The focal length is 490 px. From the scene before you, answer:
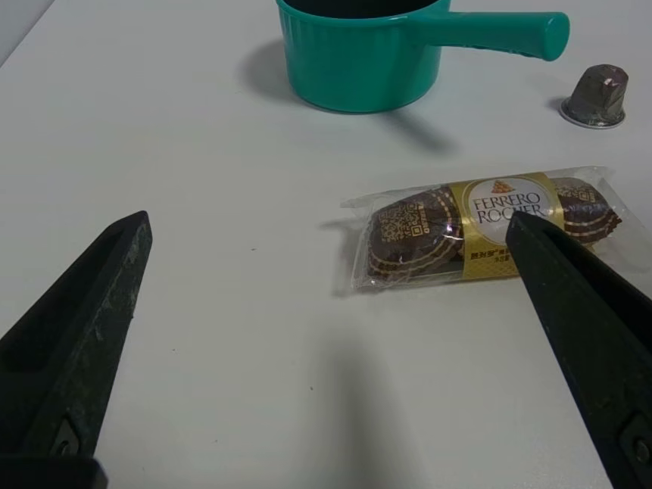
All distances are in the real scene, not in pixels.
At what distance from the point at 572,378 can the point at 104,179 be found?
27.1 cm

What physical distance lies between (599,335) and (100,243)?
3.89 inches

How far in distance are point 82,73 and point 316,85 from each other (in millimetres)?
211

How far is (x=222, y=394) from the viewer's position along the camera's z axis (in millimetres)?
190

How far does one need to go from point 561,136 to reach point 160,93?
27.4cm

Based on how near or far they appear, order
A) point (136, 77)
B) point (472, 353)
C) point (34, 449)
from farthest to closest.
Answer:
1. point (136, 77)
2. point (472, 353)
3. point (34, 449)

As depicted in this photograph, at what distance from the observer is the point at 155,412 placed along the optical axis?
0.608ft

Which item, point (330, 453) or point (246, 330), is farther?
point (246, 330)

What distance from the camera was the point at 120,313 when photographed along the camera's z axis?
0.097 metres

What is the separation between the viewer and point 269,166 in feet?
0.948

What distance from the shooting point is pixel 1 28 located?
1.340 ft

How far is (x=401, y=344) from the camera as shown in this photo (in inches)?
8.02

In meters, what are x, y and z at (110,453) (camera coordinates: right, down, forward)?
(-0.080, 0.077, 0.174)

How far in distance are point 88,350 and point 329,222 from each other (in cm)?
18.1

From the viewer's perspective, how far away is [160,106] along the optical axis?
1.122 feet

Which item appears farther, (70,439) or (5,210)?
(5,210)

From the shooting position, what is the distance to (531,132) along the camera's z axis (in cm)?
30.2

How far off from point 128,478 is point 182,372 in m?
0.043

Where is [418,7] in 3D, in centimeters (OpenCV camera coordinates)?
(6.5, -16.9, 34.9)

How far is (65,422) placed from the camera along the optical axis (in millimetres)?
71

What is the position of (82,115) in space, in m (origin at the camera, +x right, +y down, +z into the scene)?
(-0.177, -0.094, 0.339)

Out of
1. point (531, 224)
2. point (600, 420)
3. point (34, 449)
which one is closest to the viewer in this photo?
point (34, 449)

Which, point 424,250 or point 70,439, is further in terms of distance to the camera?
point 424,250
